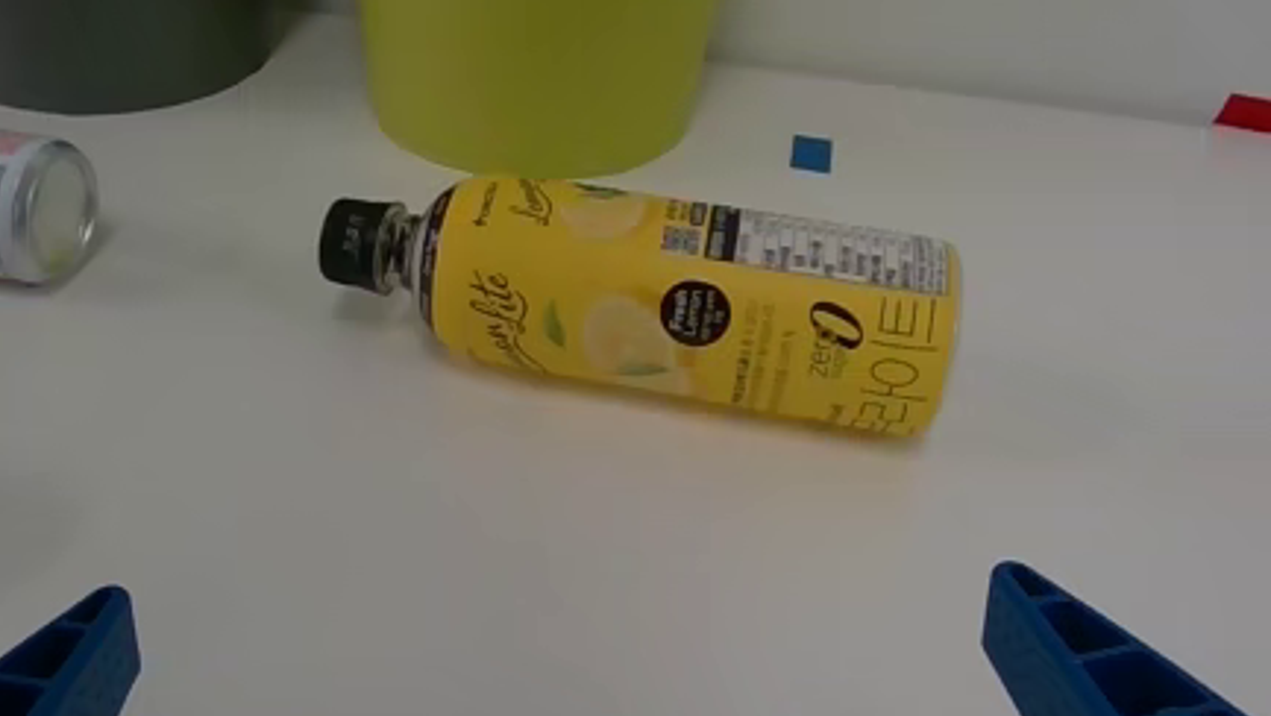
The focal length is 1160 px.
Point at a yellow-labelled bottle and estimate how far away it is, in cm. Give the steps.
Position in the image: (700, 303)
Edges: (321, 243), (953, 343)
Apparent span = sqrt((953 - 321)^2 + (343 - 243)^2) = 640 px
Actual span: about 20.3 cm
Distance = focal length * actual span / apparent span = 1160 * 20.3 / 640 = 36.8 cm
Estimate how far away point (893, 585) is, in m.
0.32
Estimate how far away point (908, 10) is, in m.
0.62
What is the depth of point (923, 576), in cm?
32.6
